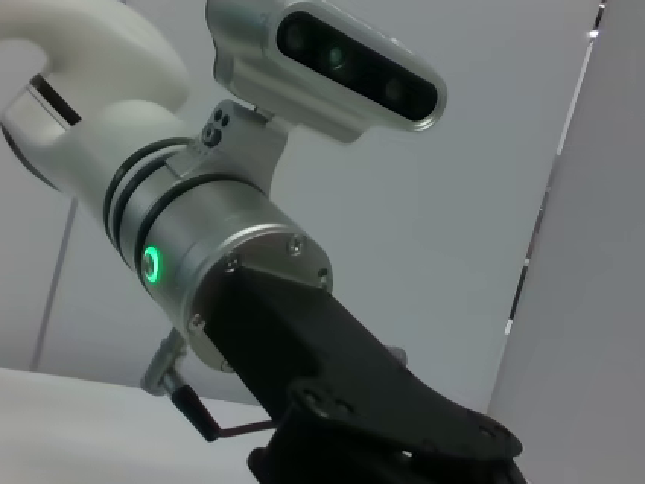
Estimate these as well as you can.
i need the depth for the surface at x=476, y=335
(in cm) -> 92.9 cm
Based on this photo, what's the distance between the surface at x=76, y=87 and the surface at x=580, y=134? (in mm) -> 585 mm
